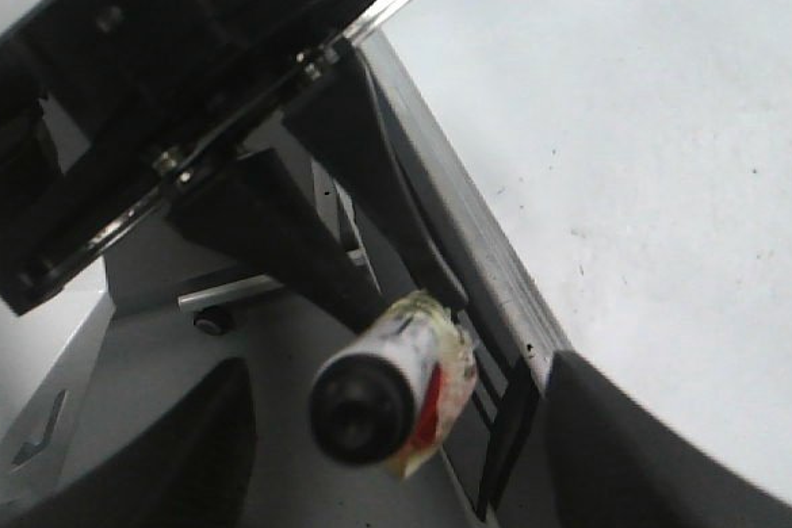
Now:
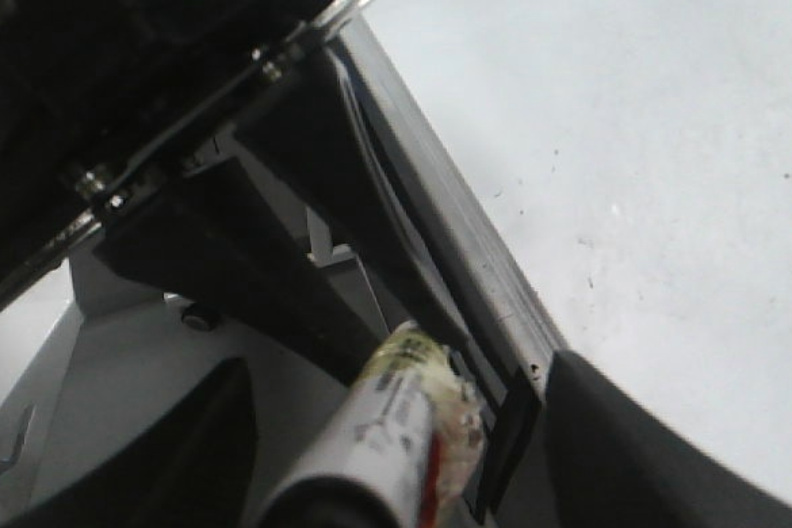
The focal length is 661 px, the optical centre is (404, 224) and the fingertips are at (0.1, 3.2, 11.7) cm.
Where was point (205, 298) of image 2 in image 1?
[252, 259]
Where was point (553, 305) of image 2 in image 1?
[547, 290]
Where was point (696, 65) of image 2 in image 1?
[679, 72]
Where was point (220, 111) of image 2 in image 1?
[266, 106]
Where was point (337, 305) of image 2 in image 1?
[358, 274]
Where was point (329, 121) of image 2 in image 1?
[355, 111]
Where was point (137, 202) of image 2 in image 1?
[200, 179]
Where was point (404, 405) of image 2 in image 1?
[415, 329]
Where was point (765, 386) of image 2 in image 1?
[731, 358]
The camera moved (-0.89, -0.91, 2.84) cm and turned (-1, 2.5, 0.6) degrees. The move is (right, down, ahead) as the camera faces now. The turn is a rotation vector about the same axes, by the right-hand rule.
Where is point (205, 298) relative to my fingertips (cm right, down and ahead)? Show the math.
Match in image 1: (252, 259)
Lens distortion: small
Without the rotation = (252, 259) rotated by (1, -2.5, -0.6) degrees = (222, 250)
Shift in y = 250 - 298 = -48 px
Pixels from centre = 250 - 224 = 26 px
Depth = (focal length * move down - pixels from centre * move ahead) / shift = (661 * (-0.91) - 26 * 2.84) / (-48) = (-601.51 - 73.84) / (-48) = -675.35 / (-48) = 14.1 cm
Right of the camera = (x - centre x) * depth / focal length = (205 - 404) * 14.1 / 661 = -4.2 cm
Down from the camera = (y - centre y) * depth / focal length = (298 - 224) * 14.1 / 661 = 1.6 cm
From the fingertips = (right, down, depth) - fingertips = (-4.2, 1.6, 14.1) - (0.1, 3.2, 11.7) = (-4.3, -1.6, 2.4) cm
Between the fingers? no
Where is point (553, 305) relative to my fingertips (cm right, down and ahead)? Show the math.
Match in image 1: (547, 290)
Lens distortion: small
Without the rotation = (547, 290) rotated by (1, -2.5, -0.6) degrees = (517, 277)
Shift in x = 517 - 553 = -36 px
Pixels from centre = 517 - 404 = 113 px
Depth = (focal length * move right - pixels from centre * move ahead) / shift = (661 * (-0.89) - 113 * 2.84) / (-36) = (-588.29 - 320.92) / (-36) = -909.21 / (-36) = 25.3 cm
Right of the camera = (x - centre x) * depth / focal length = (553 - 404) * 25.3 / 661 = 5.7 cm
Down from the camera = (y - centre y) * depth / focal length = (305 - 224) * 25.3 / 661 = 3.1 cm
From the fingertips = (right, down, depth) - fingertips = (5.7, 3.1, 25.3) - (0.1, 3.2, 11.7) = (5.6, -0.1, 13.6) cm
Between the fingers? no
